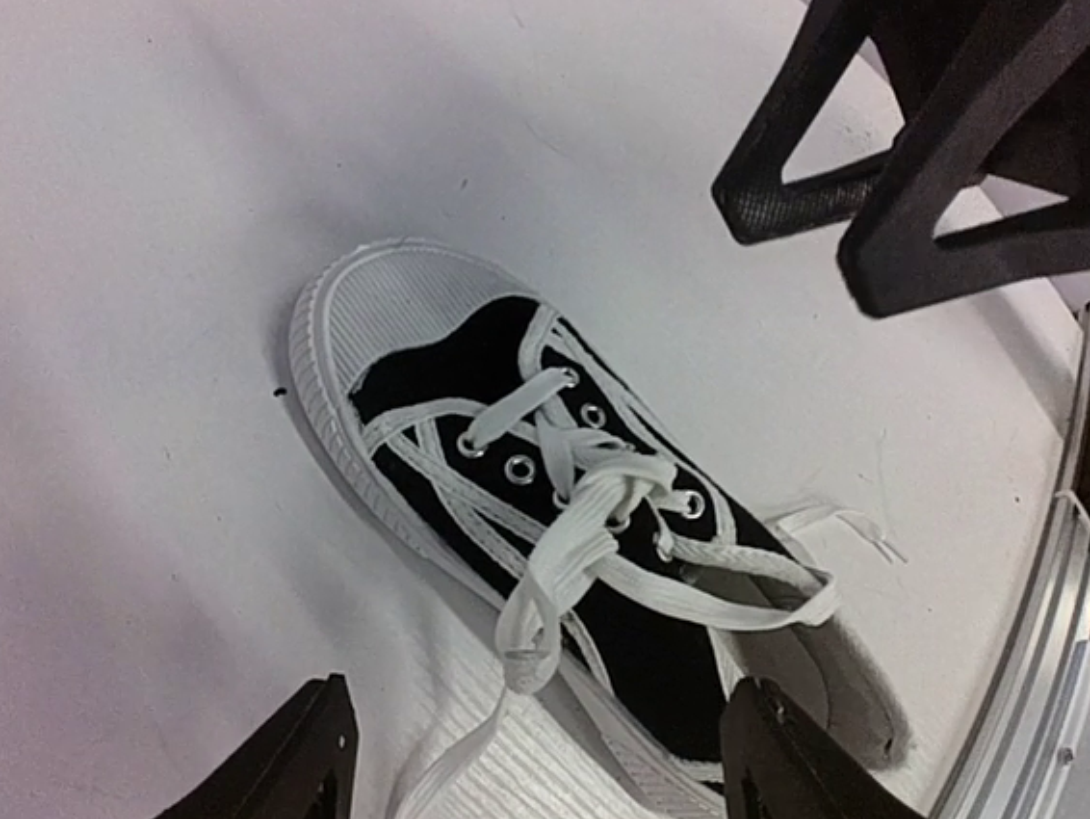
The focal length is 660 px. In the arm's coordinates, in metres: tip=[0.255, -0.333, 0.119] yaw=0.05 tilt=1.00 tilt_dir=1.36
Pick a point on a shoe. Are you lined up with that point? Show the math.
Shoe: at (459, 403)
Going straight down, the gripper lands at: (412, 704)
Error right in the picture ≈ -0.001 m
Error up in the picture ≈ 0.084 m
Picture right, in the arm's axes = (cos(yaw), sin(yaw)) = (cos(0.05), sin(0.05)) = (0.999, 0.050)
Picture up, in the arm's axes = (-sin(yaw), cos(yaw)) = (-0.050, 0.999)
Move = error right * picture right + error up * picture up = -0.001 * (0.999, 0.050) + 0.084 * (-0.050, 0.999) = (-0.005, 0.084) m
Goal = tip + move = (0.255, -0.333) + (-0.005, 0.084) = (0.250, -0.249) m
Length of the move = sqrt((-0.005)^2 + 0.084^2) = 0.084 m
Lined up (within 0.02 m)? 0.084 >= 0.02, so no
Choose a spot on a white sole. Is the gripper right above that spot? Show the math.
White sole: at (673, 794)
Going straight down, the gripper lands at: (412, 704)
Error right in the picture ≈ 0.078 m
Error up in the picture ≈ -0.030 m
Picture right, in the arm's axes = (cos(yaw), sin(yaw)) = (cos(0.05), sin(0.05)) = (0.999, 0.050)
Picture up, in the arm's axes = (-sin(yaw), cos(yaw)) = (-0.050, 0.999)
Move = error right * picture right + error up * picture up = 0.078 * (0.999, 0.050) + (-0.030) * (-0.050, 0.999) = (0.079, -0.026) m
Goal = tip + move = (0.255, -0.333) + (0.079, -0.026) = (0.334, -0.359) m
Length of the move = sqrt(0.079^2 + (-0.026)^2) = 0.083 m
Lined up (within 0.02 m)? 0.083 >= 0.02, so no
